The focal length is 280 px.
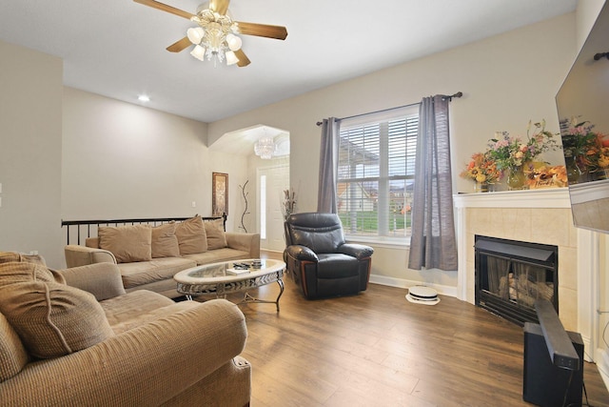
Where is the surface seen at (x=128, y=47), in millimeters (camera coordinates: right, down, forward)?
(-2022, -1797, 3203)

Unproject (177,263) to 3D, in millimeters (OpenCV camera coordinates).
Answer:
(-1415, 668, 3098)

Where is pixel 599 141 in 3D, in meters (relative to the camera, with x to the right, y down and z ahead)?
(1.10, -0.23, 1.04)

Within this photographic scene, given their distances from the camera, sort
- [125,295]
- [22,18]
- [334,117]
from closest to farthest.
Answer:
[125,295] < [22,18] < [334,117]

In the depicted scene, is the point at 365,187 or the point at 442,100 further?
the point at 365,187

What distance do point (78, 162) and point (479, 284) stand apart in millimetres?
5679

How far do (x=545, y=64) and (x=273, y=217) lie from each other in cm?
535

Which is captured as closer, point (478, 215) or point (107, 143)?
point (478, 215)

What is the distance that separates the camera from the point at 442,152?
3262 mm

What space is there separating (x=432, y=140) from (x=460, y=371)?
8.02ft

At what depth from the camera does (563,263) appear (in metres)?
2.17

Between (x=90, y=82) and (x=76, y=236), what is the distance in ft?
7.59

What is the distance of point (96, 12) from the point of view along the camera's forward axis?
8.65ft

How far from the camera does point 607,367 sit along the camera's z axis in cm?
166

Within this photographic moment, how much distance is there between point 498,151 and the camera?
2.71 meters

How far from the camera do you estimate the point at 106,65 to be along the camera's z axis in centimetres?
360

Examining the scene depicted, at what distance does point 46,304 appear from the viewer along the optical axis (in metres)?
0.85

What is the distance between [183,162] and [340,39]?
3969 millimetres

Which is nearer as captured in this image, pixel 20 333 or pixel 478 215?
pixel 20 333

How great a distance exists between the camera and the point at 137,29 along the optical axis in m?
2.88

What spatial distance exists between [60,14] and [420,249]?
4485 millimetres

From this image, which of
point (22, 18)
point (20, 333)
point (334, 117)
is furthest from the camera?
point (334, 117)

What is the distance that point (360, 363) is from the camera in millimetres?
1857
